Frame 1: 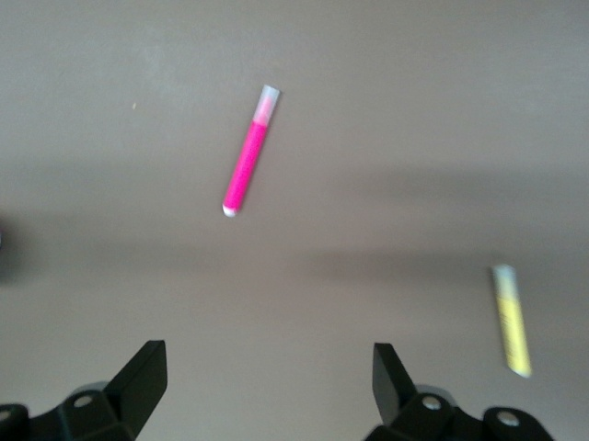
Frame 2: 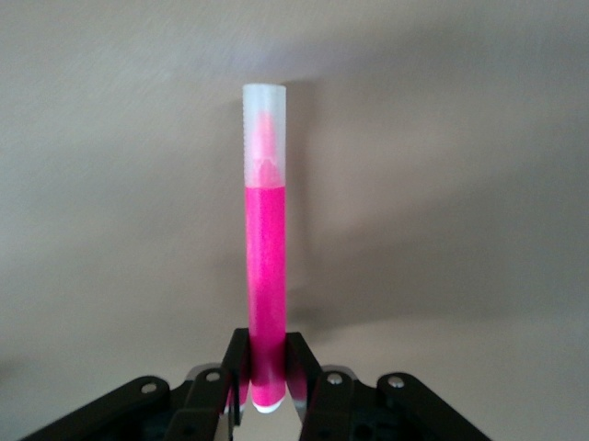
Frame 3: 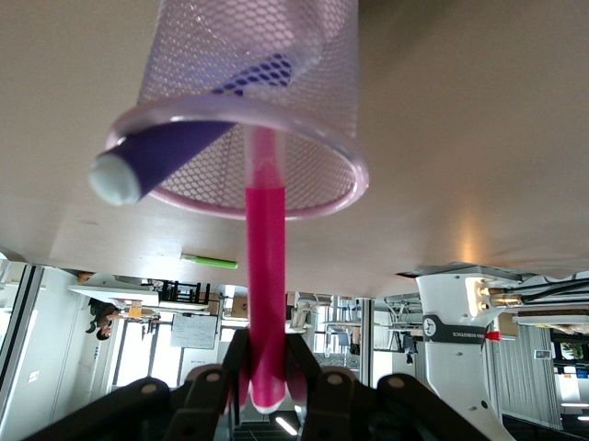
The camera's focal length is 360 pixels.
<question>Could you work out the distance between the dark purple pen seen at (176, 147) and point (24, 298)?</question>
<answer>About 127.7 cm.</answer>
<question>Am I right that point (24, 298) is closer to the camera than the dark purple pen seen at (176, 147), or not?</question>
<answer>no</answer>
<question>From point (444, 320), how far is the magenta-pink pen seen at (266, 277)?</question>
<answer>My estimate is 70.3 cm.</answer>
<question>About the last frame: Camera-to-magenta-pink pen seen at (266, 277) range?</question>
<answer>Around 12.9 cm.</answer>
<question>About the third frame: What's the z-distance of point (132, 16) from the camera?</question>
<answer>17.6 cm, roughly.</answer>
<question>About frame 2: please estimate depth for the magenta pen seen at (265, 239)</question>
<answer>Close to 13.0 cm.</answer>
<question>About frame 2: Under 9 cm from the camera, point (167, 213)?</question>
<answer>no</answer>
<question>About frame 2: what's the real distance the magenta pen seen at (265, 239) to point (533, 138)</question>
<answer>11.3 cm or so.</answer>
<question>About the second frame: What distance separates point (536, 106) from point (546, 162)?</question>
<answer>Straight line: 2.4 cm.</answer>
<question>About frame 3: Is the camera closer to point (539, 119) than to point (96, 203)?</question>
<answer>yes</answer>
